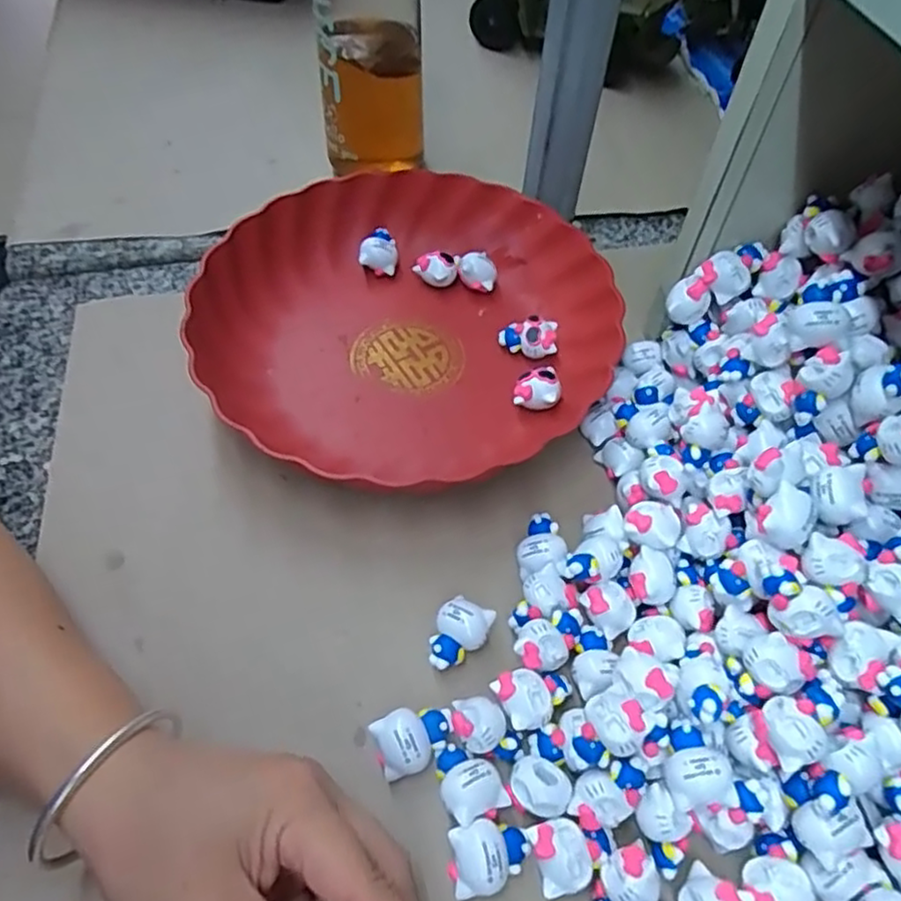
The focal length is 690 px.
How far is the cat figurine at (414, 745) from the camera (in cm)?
29.4
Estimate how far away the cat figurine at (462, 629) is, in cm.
31.9
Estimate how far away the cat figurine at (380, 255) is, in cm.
47.3
